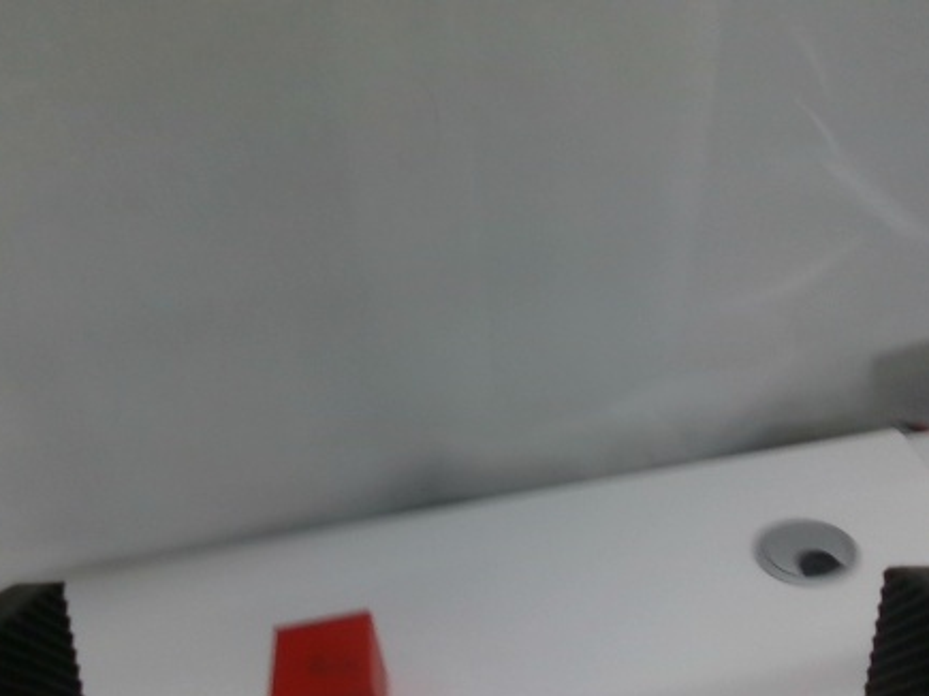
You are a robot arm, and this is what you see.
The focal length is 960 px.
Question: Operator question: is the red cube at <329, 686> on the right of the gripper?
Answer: no

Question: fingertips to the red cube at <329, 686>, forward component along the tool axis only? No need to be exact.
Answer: ~28 cm

